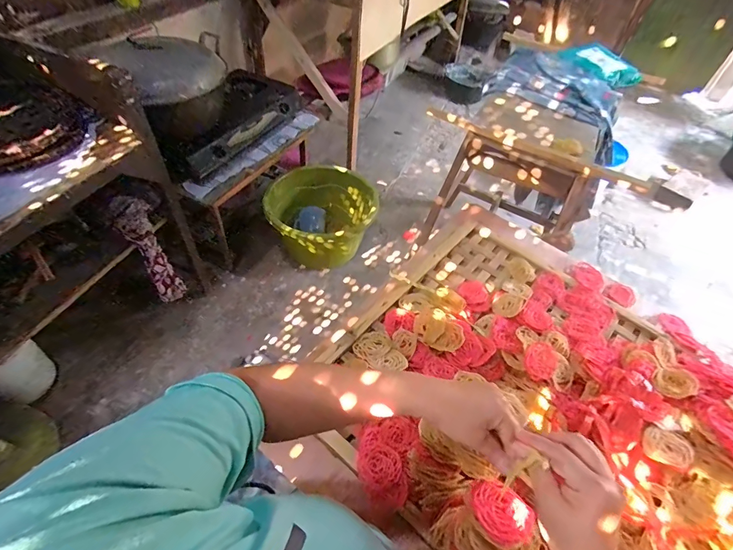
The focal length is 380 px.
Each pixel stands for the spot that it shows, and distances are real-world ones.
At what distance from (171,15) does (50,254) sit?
1282mm

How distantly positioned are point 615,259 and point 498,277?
5.194 feet

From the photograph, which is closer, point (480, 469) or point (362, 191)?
point (480, 469)

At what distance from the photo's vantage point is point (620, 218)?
2.281 m

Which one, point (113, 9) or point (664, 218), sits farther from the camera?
point (664, 218)

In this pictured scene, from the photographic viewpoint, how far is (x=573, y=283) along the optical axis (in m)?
0.838

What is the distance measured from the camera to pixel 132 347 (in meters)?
1.535

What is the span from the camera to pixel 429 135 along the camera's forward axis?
8.791ft

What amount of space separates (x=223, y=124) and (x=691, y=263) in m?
2.432

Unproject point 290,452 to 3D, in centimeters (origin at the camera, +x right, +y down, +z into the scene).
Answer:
(-11.8, 27.6, 59.0)

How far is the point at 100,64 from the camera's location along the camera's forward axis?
936 mm

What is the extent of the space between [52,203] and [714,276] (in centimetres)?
283.6

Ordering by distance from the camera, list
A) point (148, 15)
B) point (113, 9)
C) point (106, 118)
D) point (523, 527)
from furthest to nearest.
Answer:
point (148, 15)
point (113, 9)
point (106, 118)
point (523, 527)

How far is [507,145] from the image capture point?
3.206 ft

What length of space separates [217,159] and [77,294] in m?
0.682

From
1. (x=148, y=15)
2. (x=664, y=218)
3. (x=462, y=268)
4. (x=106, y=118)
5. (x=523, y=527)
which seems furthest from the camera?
(x=664, y=218)

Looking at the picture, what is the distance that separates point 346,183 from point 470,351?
1.374 metres

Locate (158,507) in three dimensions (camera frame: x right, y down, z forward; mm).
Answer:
(-116, 129, 210)

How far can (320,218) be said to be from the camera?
1.920 metres

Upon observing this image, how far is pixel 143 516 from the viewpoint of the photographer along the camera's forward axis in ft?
0.664

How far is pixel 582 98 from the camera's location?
1.120m

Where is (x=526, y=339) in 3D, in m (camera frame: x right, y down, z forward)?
(0.299, 0.120, 0.705)

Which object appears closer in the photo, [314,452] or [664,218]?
[314,452]
